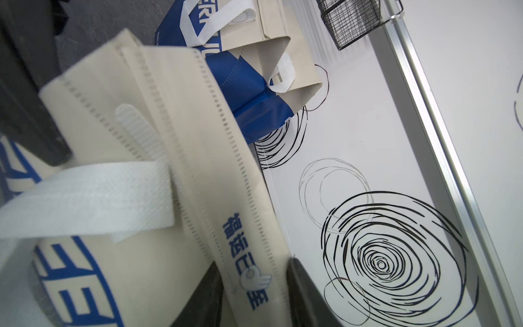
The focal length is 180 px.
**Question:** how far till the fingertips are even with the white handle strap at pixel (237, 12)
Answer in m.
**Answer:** About 0.220 m, forward only.

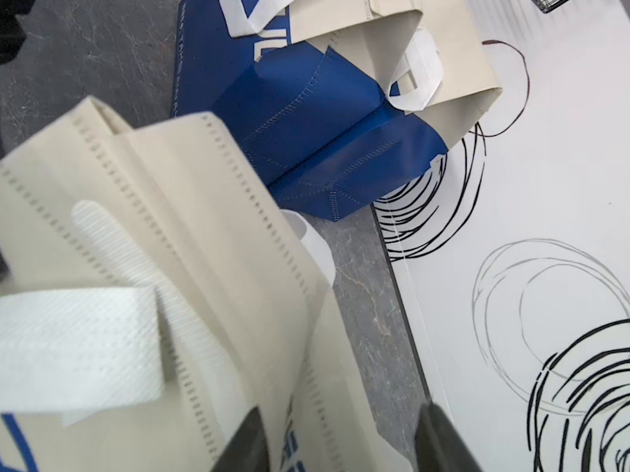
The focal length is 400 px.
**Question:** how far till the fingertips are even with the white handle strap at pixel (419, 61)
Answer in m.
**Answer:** About 0.298 m, forward only.

